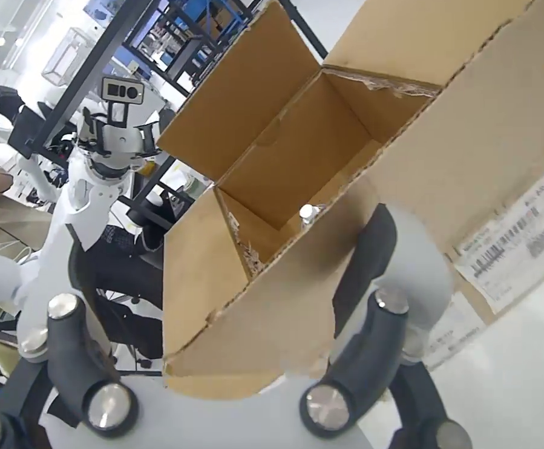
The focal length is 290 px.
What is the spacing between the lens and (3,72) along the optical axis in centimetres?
391.4

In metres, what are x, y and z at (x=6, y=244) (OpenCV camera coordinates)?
(-0.733, 0.068, 0.705)

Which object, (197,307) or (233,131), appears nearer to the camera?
(197,307)

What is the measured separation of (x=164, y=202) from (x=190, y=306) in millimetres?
1164

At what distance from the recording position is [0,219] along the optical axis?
76.7cm

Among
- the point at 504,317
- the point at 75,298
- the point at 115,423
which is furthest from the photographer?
the point at 504,317

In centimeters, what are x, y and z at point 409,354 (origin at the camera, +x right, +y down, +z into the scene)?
(3.5, 3.4, 8.3)

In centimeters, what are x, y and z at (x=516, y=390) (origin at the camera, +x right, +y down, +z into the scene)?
(19.8, 13.6, 26.0)

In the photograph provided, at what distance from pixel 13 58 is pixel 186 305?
6179mm

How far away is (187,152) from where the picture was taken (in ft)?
1.330

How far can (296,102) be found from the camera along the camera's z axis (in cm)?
41.3

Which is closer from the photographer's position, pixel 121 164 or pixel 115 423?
pixel 115 423

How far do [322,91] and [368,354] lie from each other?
411 millimetres

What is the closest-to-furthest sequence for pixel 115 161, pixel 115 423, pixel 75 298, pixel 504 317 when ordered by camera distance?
pixel 115 423 < pixel 75 298 < pixel 504 317 < pixel 115 161

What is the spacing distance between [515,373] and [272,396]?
11.76 inches

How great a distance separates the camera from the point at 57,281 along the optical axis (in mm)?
82

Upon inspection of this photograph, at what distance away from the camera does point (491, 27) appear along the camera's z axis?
0.722 feet

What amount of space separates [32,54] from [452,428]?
622.8 cm

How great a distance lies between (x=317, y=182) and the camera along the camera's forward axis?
502mm

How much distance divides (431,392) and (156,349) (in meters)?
1.278

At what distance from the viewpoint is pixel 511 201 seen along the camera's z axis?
18.7 centimetres

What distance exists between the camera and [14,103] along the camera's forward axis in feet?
4.436

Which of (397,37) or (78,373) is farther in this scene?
(397,37)
